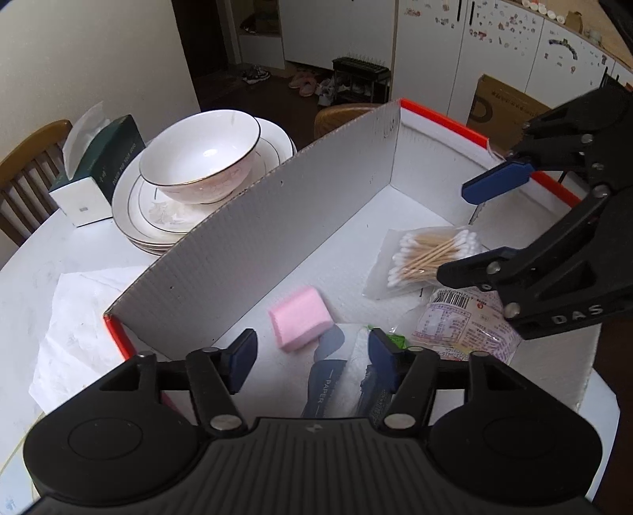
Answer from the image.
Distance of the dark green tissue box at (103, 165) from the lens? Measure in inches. about 11.1 inches
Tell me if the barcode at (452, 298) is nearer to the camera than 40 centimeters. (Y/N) Y
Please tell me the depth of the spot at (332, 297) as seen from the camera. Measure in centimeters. about 24.6 centimeters
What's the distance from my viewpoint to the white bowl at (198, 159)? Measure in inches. about 10.5 inches
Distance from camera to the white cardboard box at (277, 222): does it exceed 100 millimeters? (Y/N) Y
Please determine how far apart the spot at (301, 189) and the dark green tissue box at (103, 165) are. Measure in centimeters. about 26.9 centimeters
